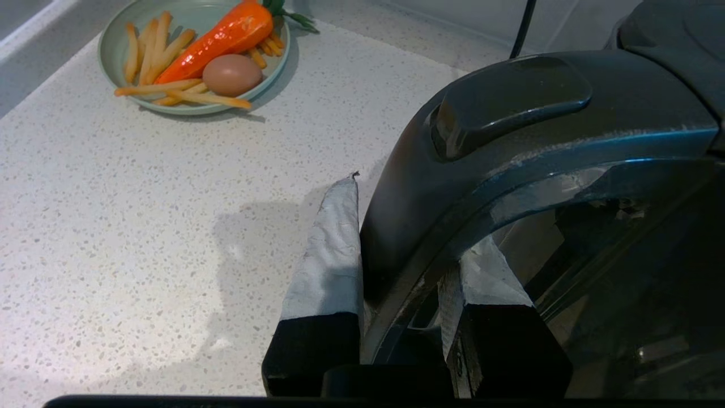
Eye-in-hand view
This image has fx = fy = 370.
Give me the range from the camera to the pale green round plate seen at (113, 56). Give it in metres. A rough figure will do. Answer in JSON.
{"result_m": 0.40}

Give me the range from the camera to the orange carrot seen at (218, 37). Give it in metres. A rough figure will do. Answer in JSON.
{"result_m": 0.39}

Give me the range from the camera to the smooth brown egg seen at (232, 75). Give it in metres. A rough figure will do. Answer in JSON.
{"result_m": 0.37}

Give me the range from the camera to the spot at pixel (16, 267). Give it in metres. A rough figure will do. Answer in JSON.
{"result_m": 0.30}

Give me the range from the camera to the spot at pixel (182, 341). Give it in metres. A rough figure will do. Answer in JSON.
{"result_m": 0.29}

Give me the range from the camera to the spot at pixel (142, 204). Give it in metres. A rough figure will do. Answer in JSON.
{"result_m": 0.34}

